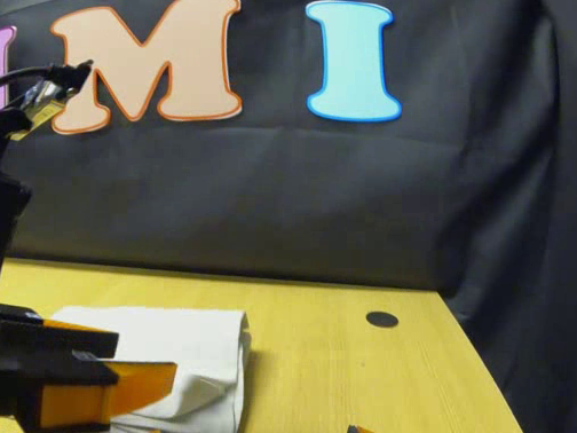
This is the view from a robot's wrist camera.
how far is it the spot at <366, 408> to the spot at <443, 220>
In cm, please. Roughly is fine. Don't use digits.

Forty-two centimetres

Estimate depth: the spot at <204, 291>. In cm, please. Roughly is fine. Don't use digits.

Sixty-five centimetres

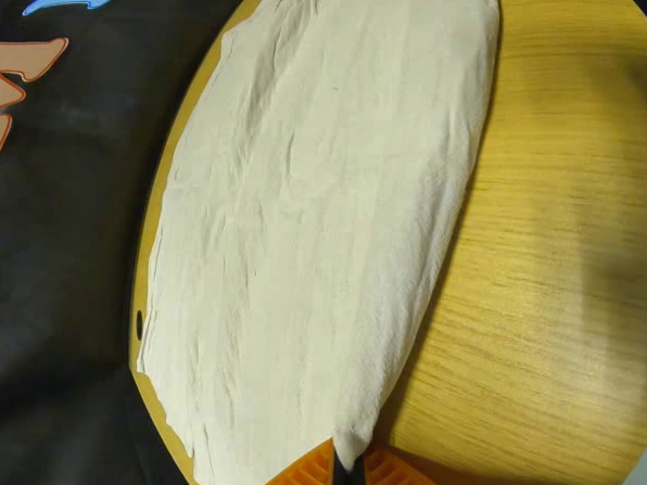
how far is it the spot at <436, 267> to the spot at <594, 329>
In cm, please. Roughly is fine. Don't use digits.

Six centimetres

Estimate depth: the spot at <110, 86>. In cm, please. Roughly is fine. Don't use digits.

Fifty-two centimetres

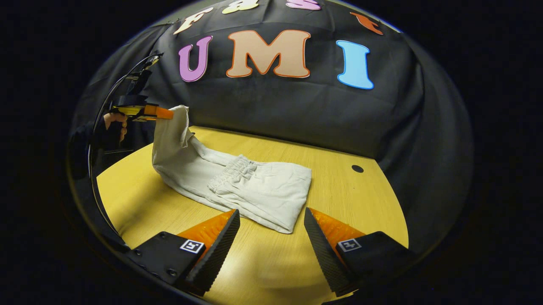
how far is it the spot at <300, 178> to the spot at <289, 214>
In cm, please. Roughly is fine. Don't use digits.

Thirteen centimetres

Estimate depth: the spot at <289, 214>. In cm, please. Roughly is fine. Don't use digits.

Twenty-five centimetres

